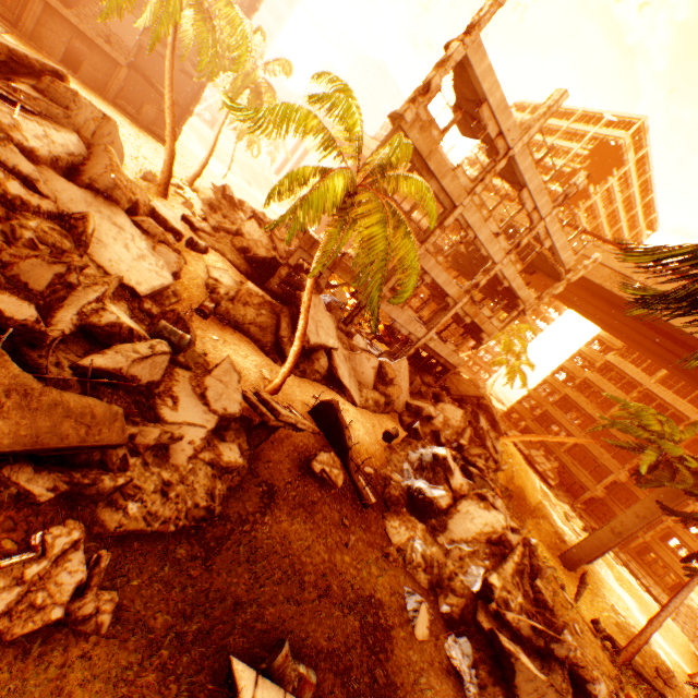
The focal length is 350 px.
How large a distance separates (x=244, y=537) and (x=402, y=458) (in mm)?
8033

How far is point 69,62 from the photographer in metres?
26.7

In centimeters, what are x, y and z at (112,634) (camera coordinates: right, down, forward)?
(-306, 369, 452)

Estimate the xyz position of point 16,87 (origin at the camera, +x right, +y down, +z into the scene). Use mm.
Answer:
(-8713, -6853, 9156)

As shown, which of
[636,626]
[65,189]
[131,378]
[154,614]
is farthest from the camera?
[636,626]

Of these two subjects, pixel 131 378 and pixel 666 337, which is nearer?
pixel 131 378

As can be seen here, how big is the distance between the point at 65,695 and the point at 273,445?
255 inches

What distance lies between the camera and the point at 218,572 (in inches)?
262

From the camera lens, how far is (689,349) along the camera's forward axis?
1042 inches

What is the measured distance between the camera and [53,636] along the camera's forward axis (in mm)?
3984

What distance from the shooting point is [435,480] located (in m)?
13.8

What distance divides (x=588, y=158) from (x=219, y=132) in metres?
61.2

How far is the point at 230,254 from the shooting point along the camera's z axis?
17.7m

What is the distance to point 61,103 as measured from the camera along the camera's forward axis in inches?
405

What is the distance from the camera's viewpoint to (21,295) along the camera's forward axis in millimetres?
6262

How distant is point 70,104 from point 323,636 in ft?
50.7

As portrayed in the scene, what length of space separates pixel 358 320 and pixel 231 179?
54298mm

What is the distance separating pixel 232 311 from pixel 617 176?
6377 centimetres

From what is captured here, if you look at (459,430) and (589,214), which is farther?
(589,214)

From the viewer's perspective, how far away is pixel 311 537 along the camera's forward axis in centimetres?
855

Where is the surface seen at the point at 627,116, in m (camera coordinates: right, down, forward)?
(39.32, -32.86, 49.25)

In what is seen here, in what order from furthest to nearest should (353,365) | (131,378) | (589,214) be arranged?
(589,214), (353,365), (131,378)

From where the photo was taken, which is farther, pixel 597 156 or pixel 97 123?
pixel 597 156
